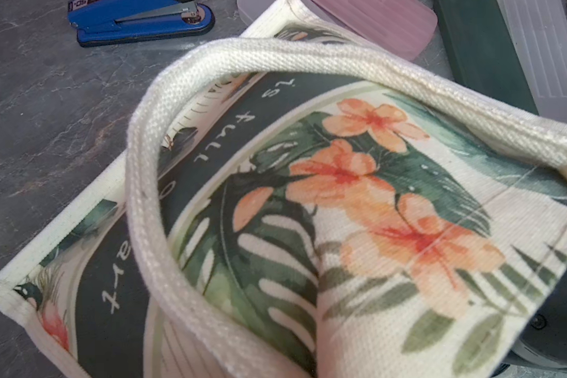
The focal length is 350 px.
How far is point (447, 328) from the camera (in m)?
0.09
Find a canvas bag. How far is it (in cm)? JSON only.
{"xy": [432, 257], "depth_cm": 9.8}
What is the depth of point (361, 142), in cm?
13.3
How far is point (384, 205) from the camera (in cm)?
11.0
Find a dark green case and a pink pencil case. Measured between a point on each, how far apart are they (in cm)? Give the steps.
Dark green case: pixel (487, 70), depth ≈ 40.2 cm
Pink pencil case: pixel (380, 12), depth ≈ 43.0 cm
Gap across the image ≈ 14.3 cm
Depth gap = 43.0 - 40.2 = 2.8 cm
Distance = √(gap across the image² + depth gap²) = √(14.3² + 2.8²) = 14.6 cm
